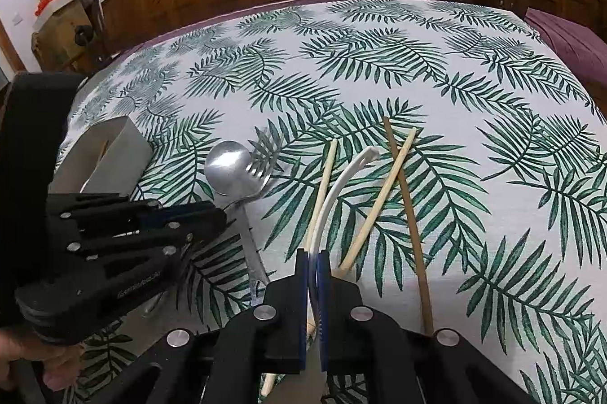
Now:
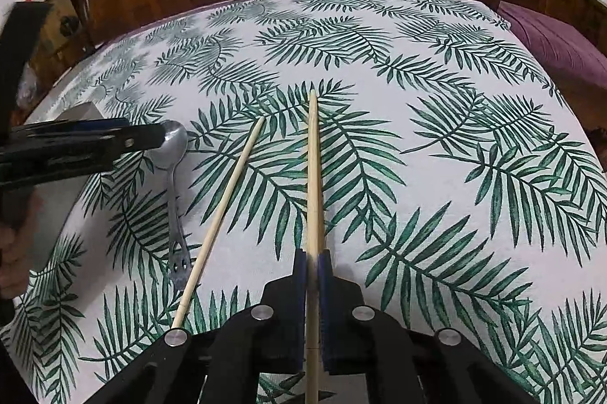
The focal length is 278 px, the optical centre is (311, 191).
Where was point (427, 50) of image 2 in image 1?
[480, 67]
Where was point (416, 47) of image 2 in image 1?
[469, 64]
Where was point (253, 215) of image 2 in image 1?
[346, 249]
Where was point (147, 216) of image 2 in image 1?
[214, 250]
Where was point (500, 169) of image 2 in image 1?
[563, 193]
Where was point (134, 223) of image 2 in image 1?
[198, 257]
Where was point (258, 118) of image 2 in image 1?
[330, 140]
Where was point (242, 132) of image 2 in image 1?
[314, 155]
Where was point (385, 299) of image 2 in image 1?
[485, 326]
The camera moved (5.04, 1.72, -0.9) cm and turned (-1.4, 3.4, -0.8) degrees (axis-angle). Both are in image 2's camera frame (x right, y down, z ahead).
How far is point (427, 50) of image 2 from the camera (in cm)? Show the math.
In image 1: (480, 67)
Lens distortion: too large to triangulate
Depth ≈ 28.4 cm
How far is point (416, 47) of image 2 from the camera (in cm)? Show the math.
In image 1: (469, 64)
Lens distortion: too large to triangulate
Depth ≈ 29.0 cm
